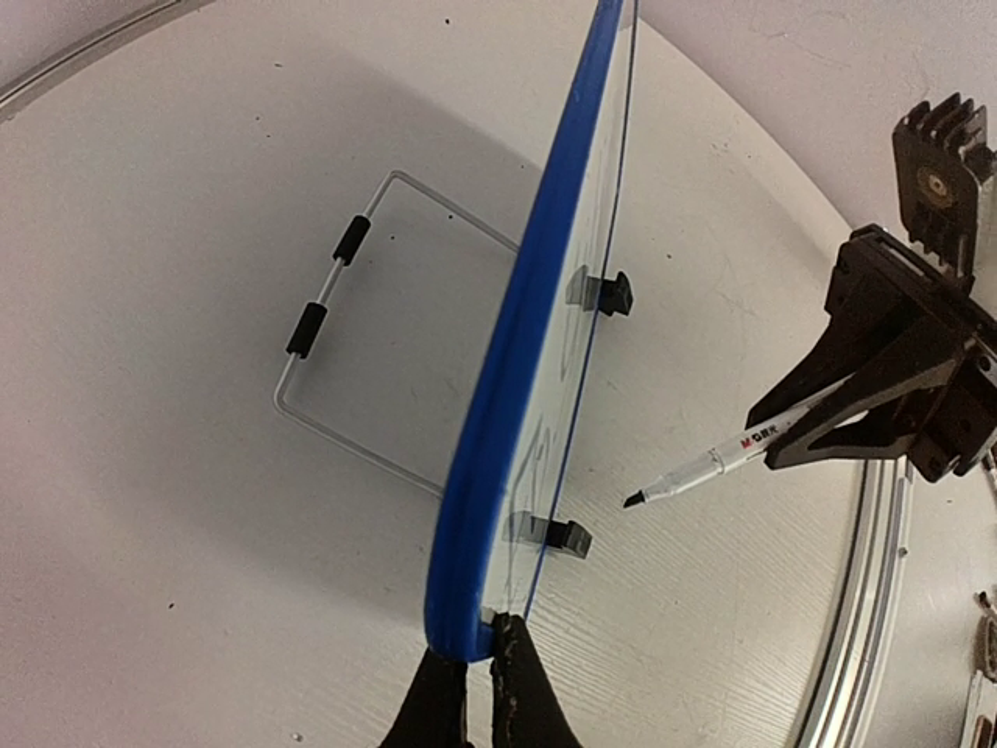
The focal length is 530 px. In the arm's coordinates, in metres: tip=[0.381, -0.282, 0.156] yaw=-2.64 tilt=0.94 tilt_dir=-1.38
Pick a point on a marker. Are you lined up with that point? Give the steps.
Marker: at (717, 462)
Going straight down, the gripper lands at: (358, 608)
Offset right in the picture ≈ 0.092 m
Offset up in the picture ≈ 0.047 m
Picture right, in the arm's axes = (cos(yaw), sin(yaw)) = (cos(-2.64), sin(-2.64)) = (-0.877, -0.481)
Picture up, in the arm's axes = (-sin(yaw), cos(yaw)) = (0.481, -0.877)
Move = offset right · picture right + offset up · picture up = 0.092 · (-0.877, -0.481) + 0.047 · (0.481, -0.877) = (-0.058, -0.085) m
New position = tip + move = (0.381, -0.282) + (-0.058, -0.085) = (0.323, -0.367) m
Distance to move = √((-0.058)² + (-0.085)²) = 0.103 m
Lined up (within 0.02 m)? 0.103 ≥ 0.02, so no
